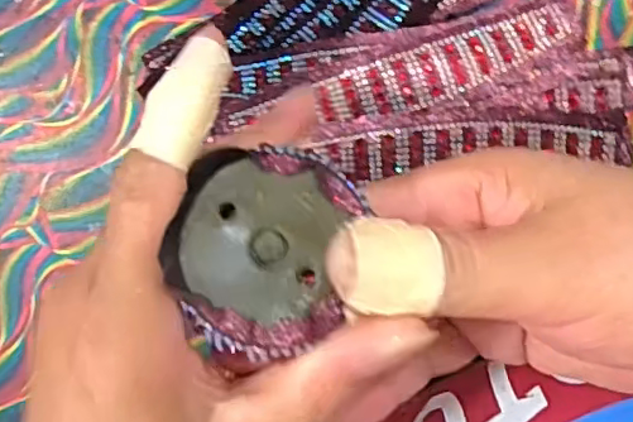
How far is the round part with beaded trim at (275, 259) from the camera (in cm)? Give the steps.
Edges: (263, 145), (262, 368)
True size ≈ 5.8 cm
Apparent size = sqrt((263 - 262)^2 + (368 - 145)^2) = 223 px
Focal length ≈ 710 px
Distance = focal length * true size / apparent size = 710 * 5.8 / 223 = 18.5 cm
